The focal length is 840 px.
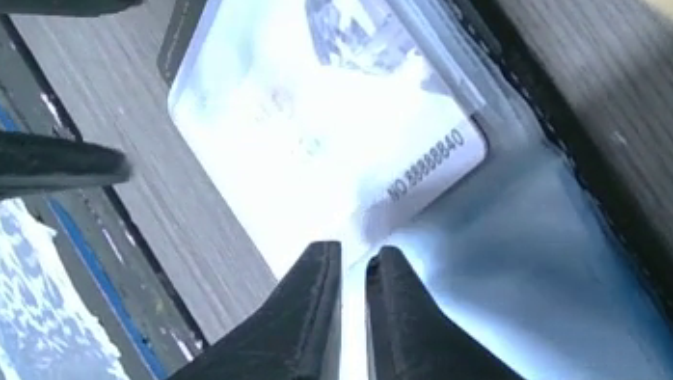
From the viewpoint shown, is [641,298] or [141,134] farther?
[141,134]

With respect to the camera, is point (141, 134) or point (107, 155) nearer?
point (107, 155)

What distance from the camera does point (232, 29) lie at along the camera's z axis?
160mm

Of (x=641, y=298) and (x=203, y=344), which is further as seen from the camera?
(x=203, y=344)

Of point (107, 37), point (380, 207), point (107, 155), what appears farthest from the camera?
point (107, 37)

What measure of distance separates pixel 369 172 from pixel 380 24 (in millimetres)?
29

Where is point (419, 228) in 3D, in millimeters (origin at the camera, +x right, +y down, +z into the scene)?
(14, 6, 142)

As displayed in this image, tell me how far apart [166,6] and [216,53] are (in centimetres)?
3.9

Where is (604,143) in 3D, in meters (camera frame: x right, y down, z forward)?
(0.037, -0.006, 0.114)

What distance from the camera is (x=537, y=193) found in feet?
0.39

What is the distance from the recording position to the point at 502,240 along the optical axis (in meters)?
0.13

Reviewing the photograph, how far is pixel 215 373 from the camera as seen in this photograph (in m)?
0.09

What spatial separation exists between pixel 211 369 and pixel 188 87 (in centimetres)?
10.8

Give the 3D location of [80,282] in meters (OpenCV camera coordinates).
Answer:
(-0.113, 0.041, 0.376)

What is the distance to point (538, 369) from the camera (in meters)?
0.13

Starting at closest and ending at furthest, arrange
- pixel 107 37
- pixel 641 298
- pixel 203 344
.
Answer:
pixel 641 298 → pixel 107 37 → pixel 203 344

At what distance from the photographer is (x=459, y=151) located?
12.5 cm

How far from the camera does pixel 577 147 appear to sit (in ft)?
0.39

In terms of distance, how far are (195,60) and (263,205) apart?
34mm

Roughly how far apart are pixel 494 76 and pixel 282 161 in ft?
0.20

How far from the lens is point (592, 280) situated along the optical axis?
0.383 ft

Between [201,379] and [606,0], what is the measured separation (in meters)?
0.07

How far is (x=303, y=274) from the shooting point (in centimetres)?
12.4
